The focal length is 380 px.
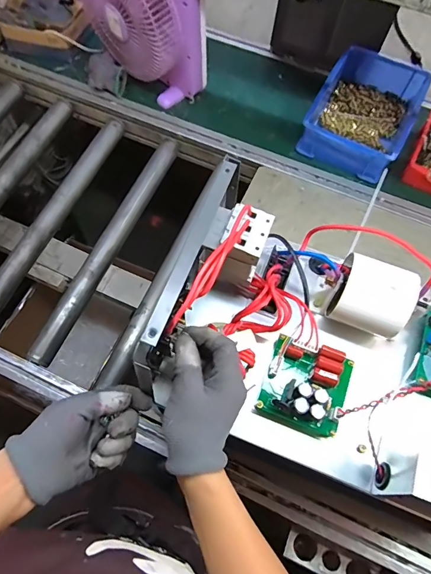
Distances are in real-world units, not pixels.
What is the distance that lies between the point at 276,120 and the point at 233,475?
0.83 m

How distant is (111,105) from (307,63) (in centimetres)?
52.9

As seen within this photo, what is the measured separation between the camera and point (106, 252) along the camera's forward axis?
0.79 meters

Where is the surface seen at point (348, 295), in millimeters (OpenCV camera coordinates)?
(139, 10, 407)

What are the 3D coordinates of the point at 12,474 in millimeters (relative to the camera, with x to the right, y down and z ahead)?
(-177, 163, 314)

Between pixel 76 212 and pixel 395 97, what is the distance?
38.05 inches

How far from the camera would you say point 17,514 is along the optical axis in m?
0.32

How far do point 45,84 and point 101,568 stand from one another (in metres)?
1.11

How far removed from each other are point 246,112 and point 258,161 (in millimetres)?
176

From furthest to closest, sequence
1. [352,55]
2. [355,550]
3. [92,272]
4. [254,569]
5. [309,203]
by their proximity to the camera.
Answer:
[352,55], [309,203], [92,272], [355,550], [254,569]

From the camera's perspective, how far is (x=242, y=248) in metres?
0.38

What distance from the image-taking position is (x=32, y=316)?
1091mm

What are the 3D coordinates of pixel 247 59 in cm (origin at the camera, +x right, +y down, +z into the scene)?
(8.3, -60.5, 103.9)

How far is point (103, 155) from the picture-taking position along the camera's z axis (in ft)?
2.98

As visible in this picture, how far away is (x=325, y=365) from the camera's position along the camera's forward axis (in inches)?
15.88

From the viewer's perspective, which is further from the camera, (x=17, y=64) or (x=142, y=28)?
(x=17, y=64)

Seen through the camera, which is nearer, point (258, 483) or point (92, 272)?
point (258, 483)

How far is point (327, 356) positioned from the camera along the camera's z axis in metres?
0.41

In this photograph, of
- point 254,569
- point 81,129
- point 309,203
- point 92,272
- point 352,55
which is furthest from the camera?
point 81,129

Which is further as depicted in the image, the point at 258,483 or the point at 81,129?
the point at 81,129

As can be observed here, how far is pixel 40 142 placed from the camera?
904 millimetres

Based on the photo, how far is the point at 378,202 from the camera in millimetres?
860

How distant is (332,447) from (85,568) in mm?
312
